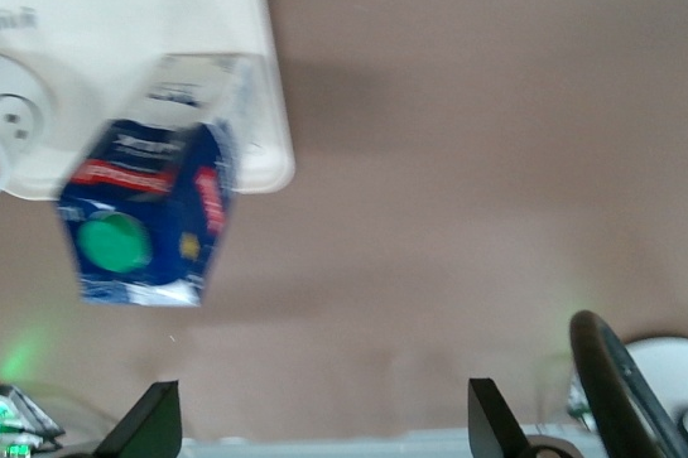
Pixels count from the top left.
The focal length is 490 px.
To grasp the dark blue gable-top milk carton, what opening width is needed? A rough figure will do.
101 millimetres

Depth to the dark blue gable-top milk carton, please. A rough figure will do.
253 millimetres

